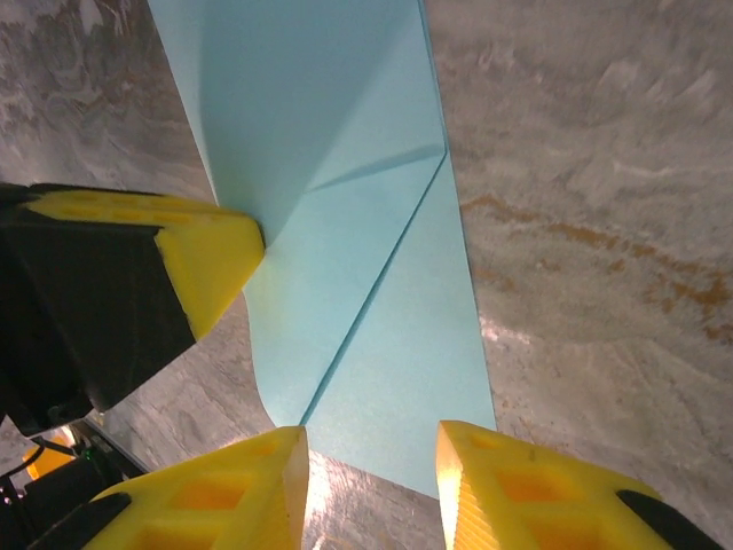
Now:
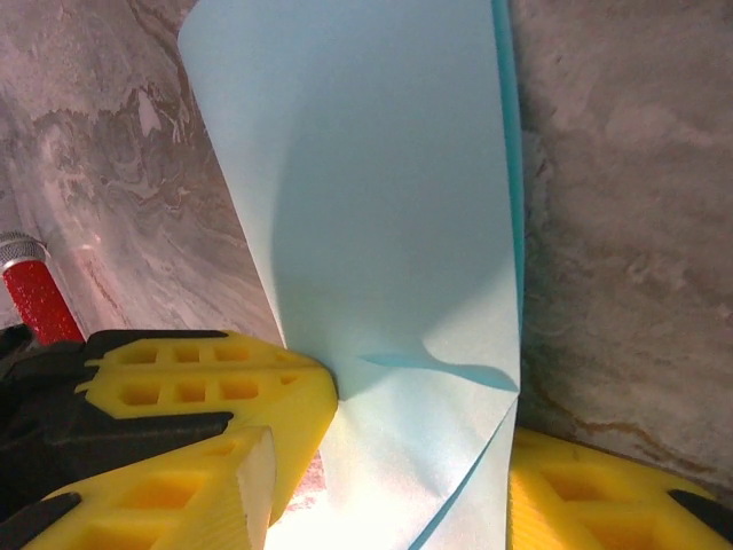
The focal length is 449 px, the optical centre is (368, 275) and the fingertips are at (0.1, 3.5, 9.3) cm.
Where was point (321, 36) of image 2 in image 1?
out of view
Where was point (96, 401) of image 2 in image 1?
[38, 210]
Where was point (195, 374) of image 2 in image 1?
[131, 209]
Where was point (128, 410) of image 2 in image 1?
[68, 217]
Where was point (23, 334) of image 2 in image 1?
out of view
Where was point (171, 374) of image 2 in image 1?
[109, 207]
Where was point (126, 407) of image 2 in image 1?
[66, 215]
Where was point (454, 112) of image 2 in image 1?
out of view
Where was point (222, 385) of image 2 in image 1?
[156, 216]
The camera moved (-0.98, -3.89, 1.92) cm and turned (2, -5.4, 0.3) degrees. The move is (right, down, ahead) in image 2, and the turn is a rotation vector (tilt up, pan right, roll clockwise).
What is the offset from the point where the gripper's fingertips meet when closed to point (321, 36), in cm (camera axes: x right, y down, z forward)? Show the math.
In image 1: out of view, so can't triangulate
Estimated depth ≈ 9.7 cm
Right of the camera = (x − centre x) × depth / focal length = (321 − 368) × 9.7 / 449 = -1.0 cm
Down from the camera = (y − centre y) × depth / focal length = (36 − 275) × 9.7 / 449 = -5.2 cm
From the fingertips = (right, down, depth) − fingertips = (-1.0, -5.2, 9.7) − (0.1, 3.5, 9.3) = (-1.1, -8.7, 0.4) cm
Between the fingers? no
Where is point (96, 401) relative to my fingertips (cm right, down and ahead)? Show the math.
In image 1: (38, 210)
Lens distortion: small
Corrected for the turn = (38, 210) rotated by (-2, 5.4, -0.3) degrees = (100, 231)
Disparity in y = 231 − 401 = -170 px
Pixels from centre = 231 − 275 = -44 px
Depth = (focal length × move down − pixels from centre × move ahead) / disparity = (449 × (-3.89) − (-44) × 1.92) / (-170) = (-1746.61 − (-84.48)) / (-170) = -1662.13 / (-170) = 9.8 cm
Right of the camera = (x − centre x) × depth / focal length = (96 − 368) × 9.8 / 449 = -5.9 cm
Down from the camera = (y − centre y) × depth / focal length = (401 − 275) × 9.8 / 449 = 2.8 cm
From the fingertips = (right, down, depth) − fingertips = (-5.9, 2.8, 9.8) − (0.1, 3.5, 9.3) = (-6.0, -0.7, 0.5) cm
Between the fingers? no
